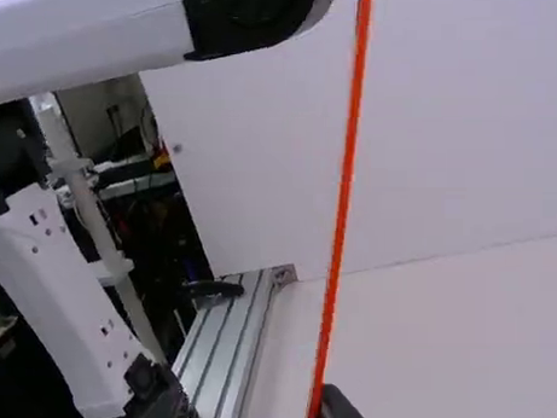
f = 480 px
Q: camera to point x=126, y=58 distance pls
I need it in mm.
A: 245 mm
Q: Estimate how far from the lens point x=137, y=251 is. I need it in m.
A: 1.915 m
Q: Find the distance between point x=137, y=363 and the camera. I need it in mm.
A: 389 mm
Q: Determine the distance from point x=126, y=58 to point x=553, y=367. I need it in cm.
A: 55.3 cm
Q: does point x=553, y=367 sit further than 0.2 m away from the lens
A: yes
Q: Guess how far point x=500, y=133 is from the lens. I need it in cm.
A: 74.7 cm
